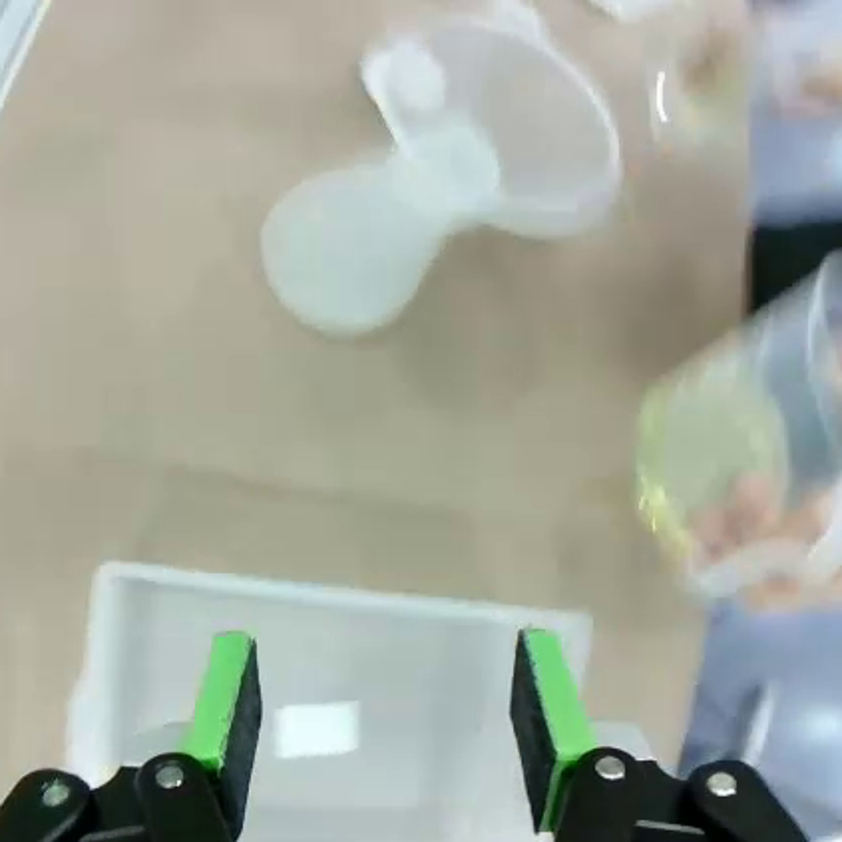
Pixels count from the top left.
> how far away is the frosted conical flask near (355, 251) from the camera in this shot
44.4 centimetres.
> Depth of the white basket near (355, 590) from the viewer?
45.6 centimetres.
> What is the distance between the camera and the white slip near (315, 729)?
45.0 centimetres.
